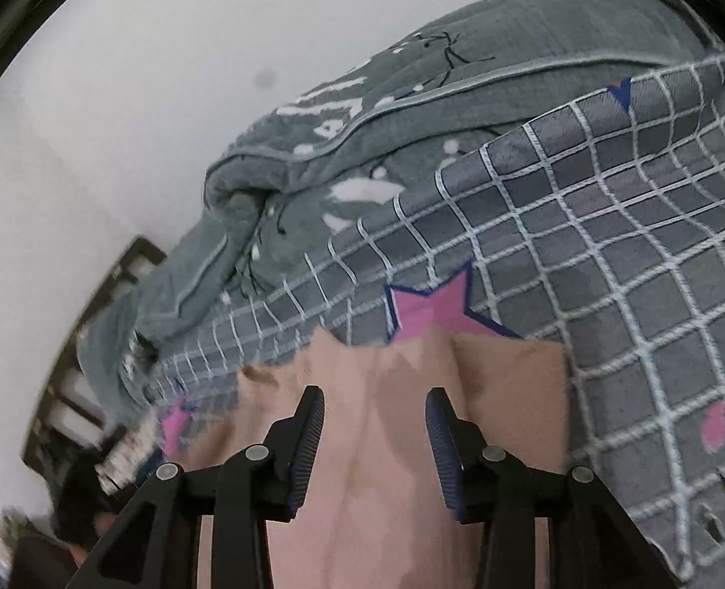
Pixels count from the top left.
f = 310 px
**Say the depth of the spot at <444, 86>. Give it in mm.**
About 228 mm.

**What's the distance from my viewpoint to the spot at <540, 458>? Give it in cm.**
About 10.1 cm.

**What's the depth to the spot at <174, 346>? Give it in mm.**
About 494 mm.

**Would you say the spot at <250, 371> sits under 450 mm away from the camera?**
Yes.

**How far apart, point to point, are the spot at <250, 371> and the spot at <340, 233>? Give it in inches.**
About 6.8 in.

